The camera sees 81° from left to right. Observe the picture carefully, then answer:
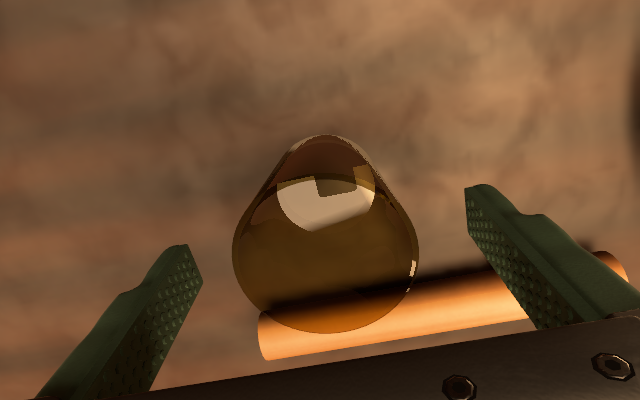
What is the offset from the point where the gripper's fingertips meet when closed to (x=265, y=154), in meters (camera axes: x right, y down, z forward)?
(-0.028, -0.037, 0.028)

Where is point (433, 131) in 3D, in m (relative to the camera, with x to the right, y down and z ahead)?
(0.053, -0.032, 0.174)

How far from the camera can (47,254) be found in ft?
0.67

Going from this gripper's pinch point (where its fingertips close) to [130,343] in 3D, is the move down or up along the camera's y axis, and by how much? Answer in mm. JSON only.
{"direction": "down", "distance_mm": 26}

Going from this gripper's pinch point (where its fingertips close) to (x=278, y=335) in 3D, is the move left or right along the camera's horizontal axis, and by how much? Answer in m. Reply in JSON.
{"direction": "left", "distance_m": 0.024}

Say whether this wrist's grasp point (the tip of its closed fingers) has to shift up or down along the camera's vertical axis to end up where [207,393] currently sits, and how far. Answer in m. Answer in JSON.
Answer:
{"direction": "down", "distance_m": 0.017}

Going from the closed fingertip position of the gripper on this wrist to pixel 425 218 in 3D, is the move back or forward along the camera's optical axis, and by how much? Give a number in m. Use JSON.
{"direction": "forward", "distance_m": 0.040}

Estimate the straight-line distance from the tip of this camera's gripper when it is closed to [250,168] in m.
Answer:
0.06

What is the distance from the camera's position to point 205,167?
0.18 meters

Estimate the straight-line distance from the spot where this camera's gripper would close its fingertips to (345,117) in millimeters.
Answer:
57

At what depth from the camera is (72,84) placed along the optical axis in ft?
0.55

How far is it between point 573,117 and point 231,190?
0.535 ft

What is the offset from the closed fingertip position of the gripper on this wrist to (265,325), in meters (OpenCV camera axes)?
(-0.031, 0.051, 0.045)

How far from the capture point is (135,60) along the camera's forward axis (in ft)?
0.54

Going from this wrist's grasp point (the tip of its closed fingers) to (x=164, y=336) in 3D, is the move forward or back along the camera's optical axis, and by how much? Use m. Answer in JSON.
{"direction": "back", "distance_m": 0.028}

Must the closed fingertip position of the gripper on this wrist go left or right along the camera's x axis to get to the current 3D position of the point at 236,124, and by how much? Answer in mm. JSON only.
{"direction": "left", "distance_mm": 41}

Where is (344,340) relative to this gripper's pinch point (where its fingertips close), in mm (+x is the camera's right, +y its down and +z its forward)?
(10, 56, 39)

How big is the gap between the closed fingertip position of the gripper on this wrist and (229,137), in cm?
6.8

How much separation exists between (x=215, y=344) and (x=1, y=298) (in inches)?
4.91

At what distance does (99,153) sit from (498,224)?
0.578 feet
